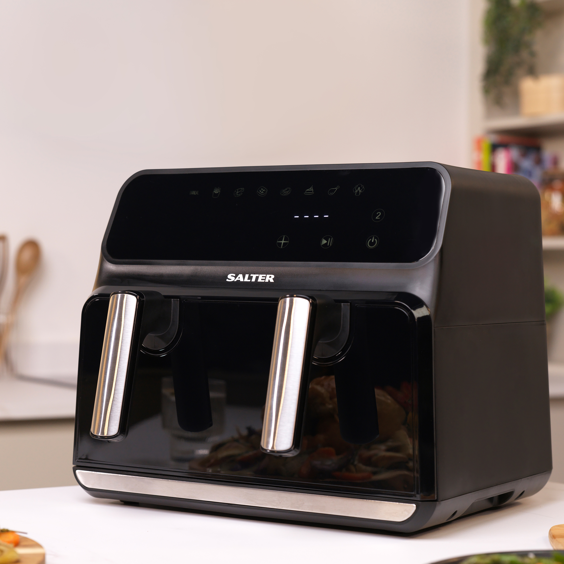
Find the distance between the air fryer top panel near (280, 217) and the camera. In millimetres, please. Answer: Seen from the camera, the air fryer top panel near (280, 217) lies at a depth of 1219 mm.
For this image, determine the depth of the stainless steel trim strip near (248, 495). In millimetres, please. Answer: The distance from the camera to the stainless steel trim strip near (248, 495) comes out to 1171 mm.
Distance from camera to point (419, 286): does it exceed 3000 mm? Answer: No.
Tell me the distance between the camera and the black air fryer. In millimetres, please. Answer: The black air fryer sits 1146 mm from the camera.
